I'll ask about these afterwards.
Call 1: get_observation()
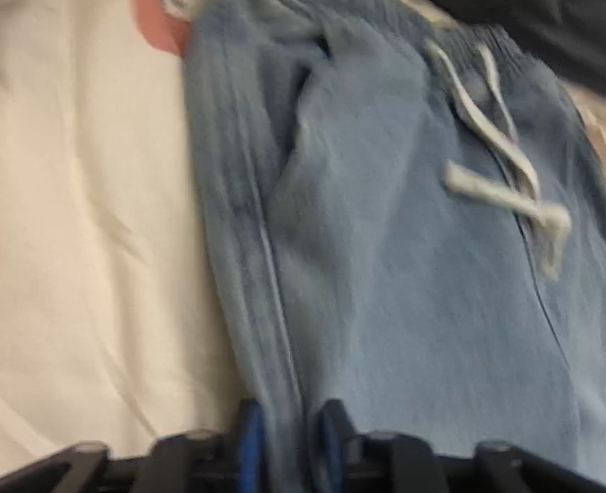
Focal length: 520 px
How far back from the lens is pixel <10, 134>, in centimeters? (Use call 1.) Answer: 14.4
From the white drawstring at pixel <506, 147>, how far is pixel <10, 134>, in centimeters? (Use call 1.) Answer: 30.2
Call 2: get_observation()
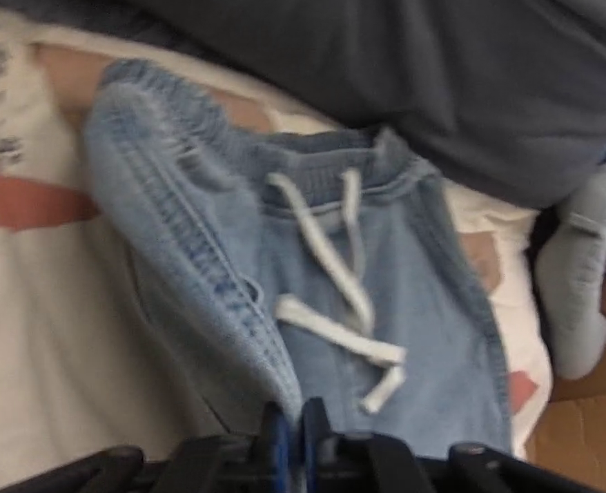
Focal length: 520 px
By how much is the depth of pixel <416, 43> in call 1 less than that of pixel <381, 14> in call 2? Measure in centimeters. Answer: 5.4
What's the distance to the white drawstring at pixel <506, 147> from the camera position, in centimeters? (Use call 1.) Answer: 33.2
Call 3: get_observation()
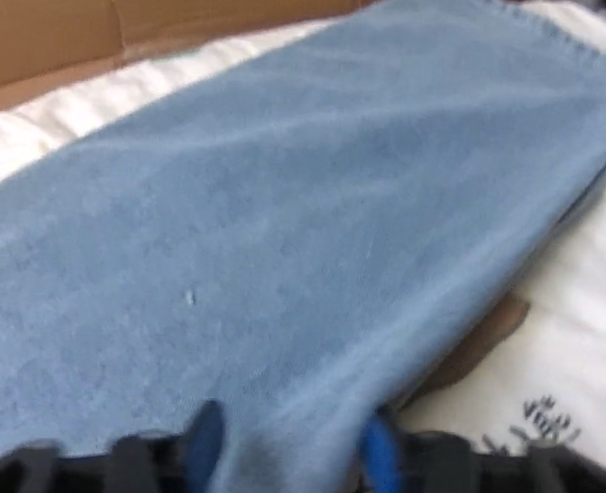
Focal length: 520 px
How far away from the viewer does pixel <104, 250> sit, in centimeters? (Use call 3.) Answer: 18.5
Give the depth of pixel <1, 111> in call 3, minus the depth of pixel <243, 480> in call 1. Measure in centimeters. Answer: 16.8
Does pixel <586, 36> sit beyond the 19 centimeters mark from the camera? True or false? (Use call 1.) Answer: true
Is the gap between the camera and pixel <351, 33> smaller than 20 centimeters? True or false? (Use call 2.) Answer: false
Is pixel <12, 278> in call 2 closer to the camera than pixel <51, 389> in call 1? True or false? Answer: false
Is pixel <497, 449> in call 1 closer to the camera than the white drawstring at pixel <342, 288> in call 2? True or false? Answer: true
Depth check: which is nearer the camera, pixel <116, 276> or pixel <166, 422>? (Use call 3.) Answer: pixel <166, 422>
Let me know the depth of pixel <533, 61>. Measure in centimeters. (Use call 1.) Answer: 40.3
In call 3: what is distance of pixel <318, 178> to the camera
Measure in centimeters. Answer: 20.9
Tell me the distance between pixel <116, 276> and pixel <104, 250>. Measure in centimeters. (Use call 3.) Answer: 1.4
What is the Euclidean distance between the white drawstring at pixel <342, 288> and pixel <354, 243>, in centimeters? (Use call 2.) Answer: 4.2
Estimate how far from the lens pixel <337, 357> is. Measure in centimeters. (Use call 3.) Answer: 16.3
